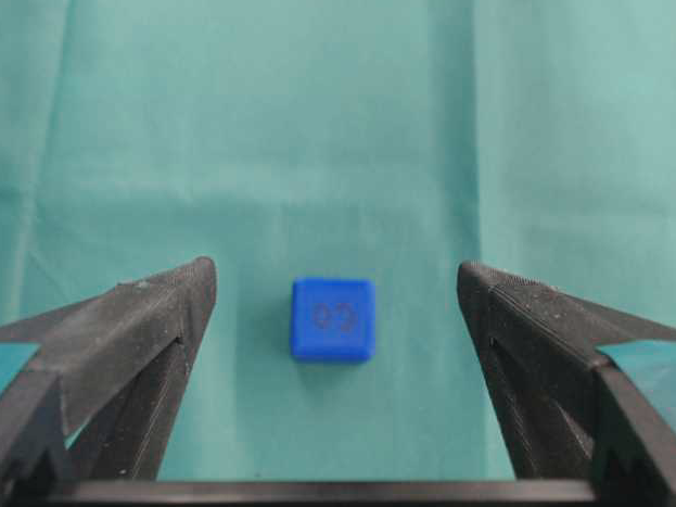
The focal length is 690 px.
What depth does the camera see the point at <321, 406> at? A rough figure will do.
about 0.35 m
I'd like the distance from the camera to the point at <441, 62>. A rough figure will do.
about 0.40 m
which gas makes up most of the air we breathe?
nitrogen
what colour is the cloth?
teal green
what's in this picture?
a small blue block sits on a creased teal cloth between two dark gripper fingers.
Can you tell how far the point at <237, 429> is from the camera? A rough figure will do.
about 0.35 m
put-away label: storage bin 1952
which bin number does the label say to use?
the label says bin 1952.
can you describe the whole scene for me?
a gripper's two dark, textured fingers come in from the lower left and right, with a dark bar along the bottom edge. between them is a single blue block with some faint markings on its face. everything rests over a teal cloth with visible fold creases.
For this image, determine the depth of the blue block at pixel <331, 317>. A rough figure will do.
about 0.32 m
